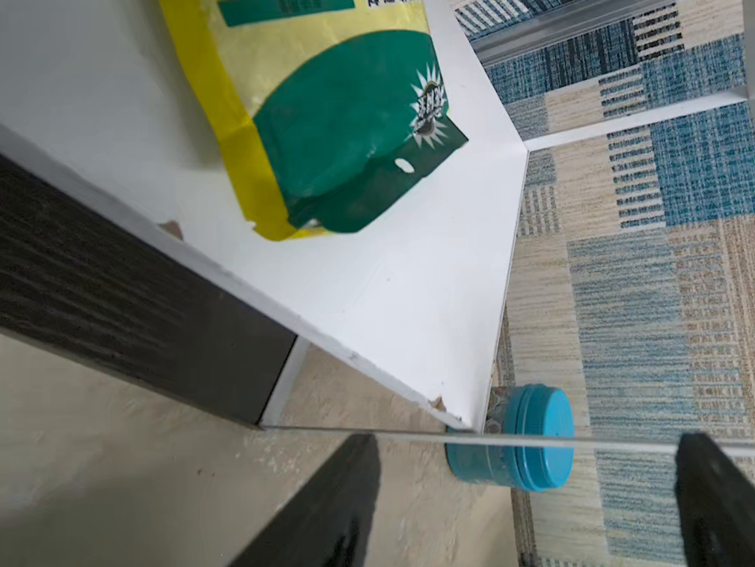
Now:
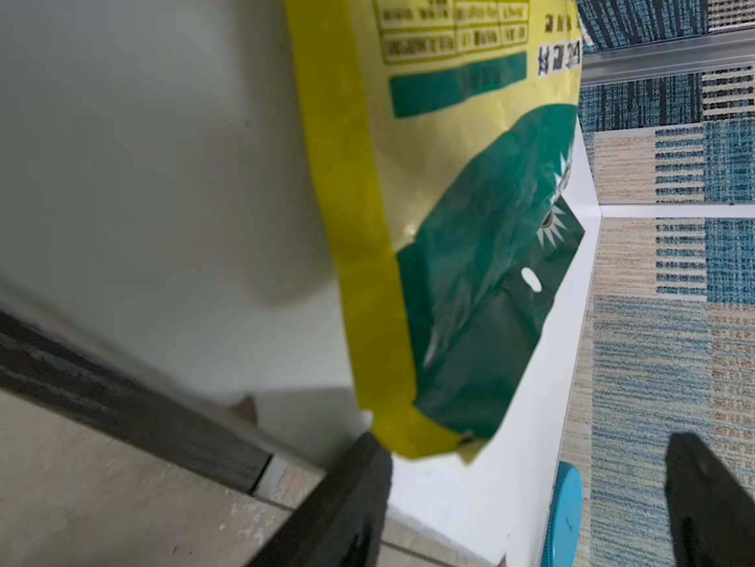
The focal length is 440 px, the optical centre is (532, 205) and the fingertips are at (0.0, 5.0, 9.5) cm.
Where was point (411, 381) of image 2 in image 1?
[280, 202]
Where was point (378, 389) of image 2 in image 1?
[258, 208]
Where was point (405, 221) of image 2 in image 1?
[252, 94]
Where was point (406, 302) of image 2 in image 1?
[265, 148]
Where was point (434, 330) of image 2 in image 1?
[290, 172]
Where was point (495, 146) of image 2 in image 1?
[329, 54]
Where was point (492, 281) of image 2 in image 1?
[356, 156]
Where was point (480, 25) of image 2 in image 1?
out of view
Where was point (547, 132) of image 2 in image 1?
[394, 52]
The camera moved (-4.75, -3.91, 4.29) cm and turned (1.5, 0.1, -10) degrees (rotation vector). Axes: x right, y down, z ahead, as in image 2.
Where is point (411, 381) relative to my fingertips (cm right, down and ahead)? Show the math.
Same point in image 1: (280, 202)
Lens distortion: small
With the camera's turn undone = (280, 202) rotated by (-1.5, -0.1, 10) degrees = (283, 170)
Shift in y = 170 − 381 = -211 px
Pixels from centre = 170 − 205 = -35 px
Depth = (focal length × move down − pixels from centre × move ahead) / shift = (440 × (-3.91) − (-35) × 4.29) / (-211) = (-1720.4 − (-150.15)) / (-211) = -1570.25 / (-211) = 7.4 cm
Right of the camera ≈ -2.0 cm
Down from the camera ≈ 2.8 cm
From the fingertips = (right, down, depth) − fingertips = (-2.0, 2.8, 7.4) − (0.0, 5.0, 9.5) = (-2.0, -2.2, -2.1) cm
Is that point where the fingertips would close? no
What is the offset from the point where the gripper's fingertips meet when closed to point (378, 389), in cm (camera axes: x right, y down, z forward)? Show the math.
Same point in image 1: (258, 208)
Lens distortion: small
With the camera's turn undone = (258, 208) rotated by (-1.5, -0.1, 10) degrees = (260, 172)
Shift in y = 172 − 389 = -217 px
Pixels from centre = 172 − 205 = -33 px
Depth = (focal length × move down − pixels from centre × move ahead) / shift = (440 × (-3.91) − (-33) × 4.29) / (-217) = (-1720.4 − (-141.57)) / (-217) = -1578.83 / (-217) = 7.3 cm
Right of the camera ≈ -2.5 cm
Down from the camera ≈ 2.9 cm
From the fingertips = (right, down, depth) − fingertips = (-2.5, 2.9, 7.3) − (0.0, 5.0, 9.5) = (-2.5, -2.1, -2.2) cm
Is that point where the fingertips would close? no
